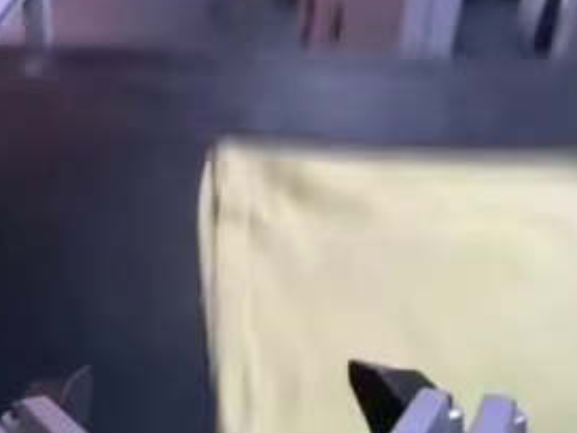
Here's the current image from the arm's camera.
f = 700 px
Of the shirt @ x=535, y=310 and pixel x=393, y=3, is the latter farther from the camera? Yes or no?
Yes.
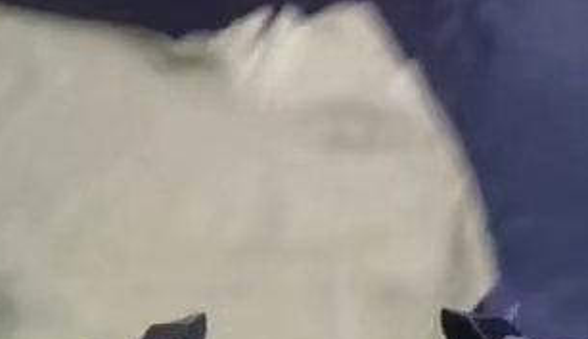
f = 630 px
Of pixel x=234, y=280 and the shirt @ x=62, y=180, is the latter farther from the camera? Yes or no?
Yes.
